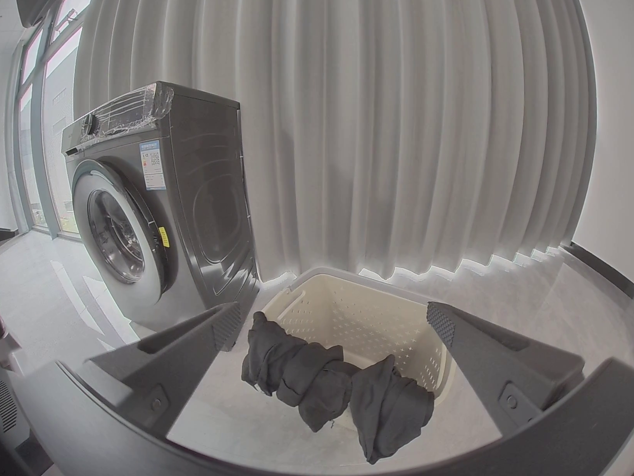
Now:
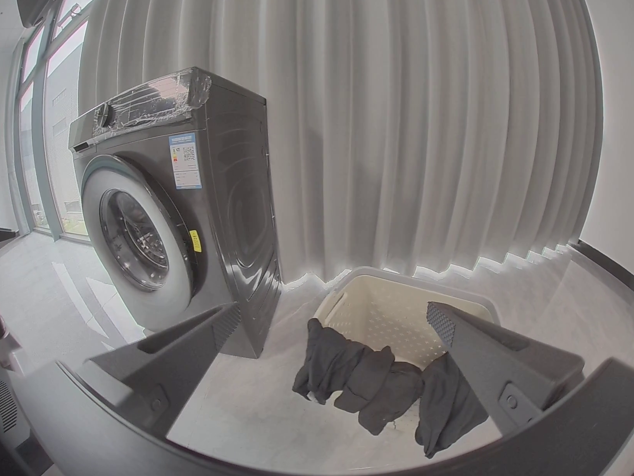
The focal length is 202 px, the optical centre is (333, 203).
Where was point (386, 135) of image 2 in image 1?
[357, 136]
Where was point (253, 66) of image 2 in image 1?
[230, 71]
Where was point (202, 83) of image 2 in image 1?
[166, 96]
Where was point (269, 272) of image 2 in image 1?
[245, 269]
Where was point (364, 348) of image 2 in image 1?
[305, 344]
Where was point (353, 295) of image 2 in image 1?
[312, 294]
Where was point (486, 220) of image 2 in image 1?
[467, 222]
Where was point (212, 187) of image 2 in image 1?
[177, 189]
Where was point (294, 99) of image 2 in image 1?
[269, 103]
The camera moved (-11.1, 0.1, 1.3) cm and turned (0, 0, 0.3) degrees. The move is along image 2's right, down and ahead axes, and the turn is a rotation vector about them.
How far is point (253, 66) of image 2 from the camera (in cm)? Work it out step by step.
Same point in image 1: (230, 71)
Lens distortion: too large to triangulate
Depth by eye: about 68.6 cm
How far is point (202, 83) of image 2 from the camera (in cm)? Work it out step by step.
Same point in image 1: (166, 96)
Lens distortion: too large to triangulate
Depth by eye: about 31.1 cm
